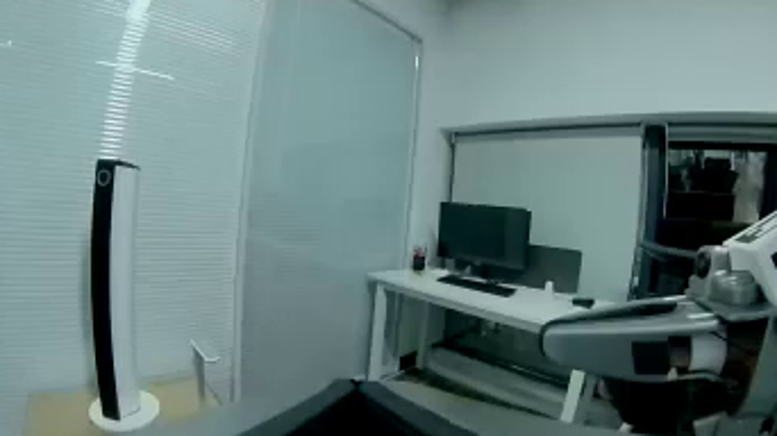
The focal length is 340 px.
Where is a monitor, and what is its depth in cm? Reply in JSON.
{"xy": [475, 232], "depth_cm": 204.4}
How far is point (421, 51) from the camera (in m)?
2.311
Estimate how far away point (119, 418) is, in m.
0.867
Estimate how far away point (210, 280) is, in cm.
138.4
